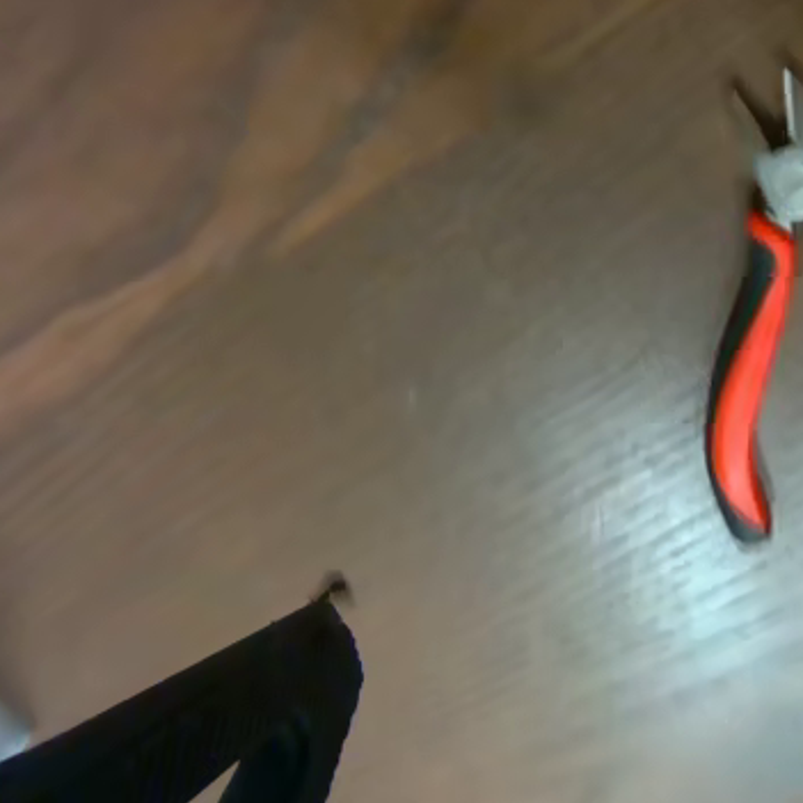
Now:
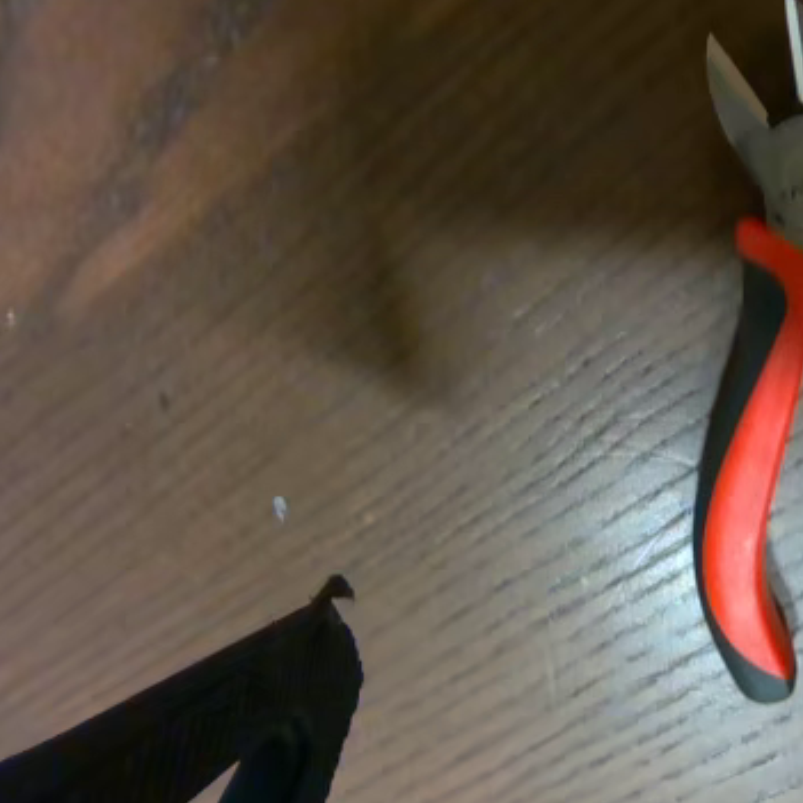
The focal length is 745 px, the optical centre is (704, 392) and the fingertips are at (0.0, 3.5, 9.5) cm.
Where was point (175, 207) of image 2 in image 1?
[358, 183]
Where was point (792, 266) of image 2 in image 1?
[781, 244]
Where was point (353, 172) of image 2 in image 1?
[486, 167]
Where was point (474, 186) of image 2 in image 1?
[570, 180]
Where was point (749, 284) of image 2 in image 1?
[751, 255]
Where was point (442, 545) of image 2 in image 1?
[526, 432]
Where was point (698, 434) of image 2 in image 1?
[711, 359]
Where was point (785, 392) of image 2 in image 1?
[772, 332]
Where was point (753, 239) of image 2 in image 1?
[756, 225]
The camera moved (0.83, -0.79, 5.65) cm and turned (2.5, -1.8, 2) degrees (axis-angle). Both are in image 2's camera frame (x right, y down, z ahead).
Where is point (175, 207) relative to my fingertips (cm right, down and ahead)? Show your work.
Same point in image 1: (358, 183)
Lens distortion: small
Corrected for the turn = (358, 183) rotated by (-2.5, 1.8, -2) degrees = (383, 232)
Disparity in x = 383 − 175 = 208 px
Pixels from centre = 383 − 704 = -321 px
Depth = (focal length × move right − pixels from centre × move ahead) ÷ disparity = (745 × 0.83 − (-321) × 5.65) ÷ 208 = (618.35 − (-1813.65)) ÷ 208 = 2432 ÷ 208 = 11.7 cm
Right of the camera = (x − centre x) × depth ÷ focal length = (175 − 704) × 11.7 ÷ 745 = -8.3 cm
Down from the camera = (y − centre y) × depth ÷ focal length = (207 − 392) × 11.7 ÷ 745 = -2.9 cm
From the fingertips = (right, down, depth) − fingertips = (-8.3, -2.9, 11.7) − (0.0, 3.5, 9.5) = (-8.3, -6.4, 2.2) cm
Between the fingers? no
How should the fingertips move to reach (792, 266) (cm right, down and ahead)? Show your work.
Same point in image 1: (781, 244)
Lens distortion: small
Corrected for the turn = (781, 244) rotated by (-2.5, 1.8, -2) degrees = (799, 274)
Disparity in y = 274 − 266 = 8 px, too small to triangulate
Estimated depth ≈ 10.5 cm
Right of the camera = (x − centre x) × depth ÷ focal length = (792 − 704) × 10.5 ÷ 745 = 1.2 cm
Down from the camera = (y − centre y) × depth ÷ focal length = (266 − 392) × 10.5 ÷ 745 = -1.8 cm
From the fingertips = (right, down, depth) − fingertips = (1.2, -1.8, 10.5) − (0.0, 3.5, 9.5) = (1.2, -5.3, 1.0) cm
Between the fingers? no
